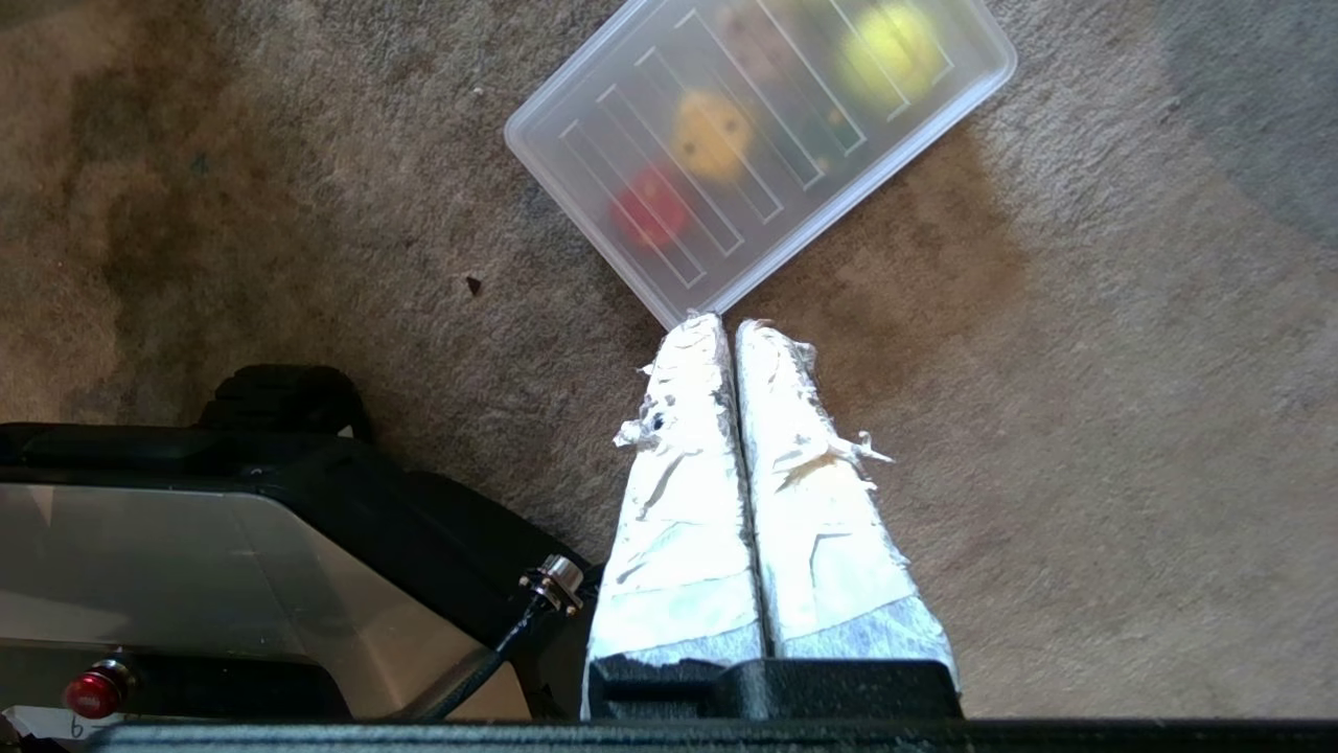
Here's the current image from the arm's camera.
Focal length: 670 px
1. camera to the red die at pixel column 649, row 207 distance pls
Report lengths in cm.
around 45.6 cm
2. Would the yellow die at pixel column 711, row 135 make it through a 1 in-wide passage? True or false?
false
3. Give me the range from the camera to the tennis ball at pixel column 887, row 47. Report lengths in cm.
around 42.1 cm
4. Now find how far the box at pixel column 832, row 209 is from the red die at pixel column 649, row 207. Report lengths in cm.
around 12.1 cm
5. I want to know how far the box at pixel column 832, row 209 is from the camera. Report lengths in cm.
around 43.1 cm
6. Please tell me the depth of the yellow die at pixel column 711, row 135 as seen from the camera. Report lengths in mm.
around 444 mm
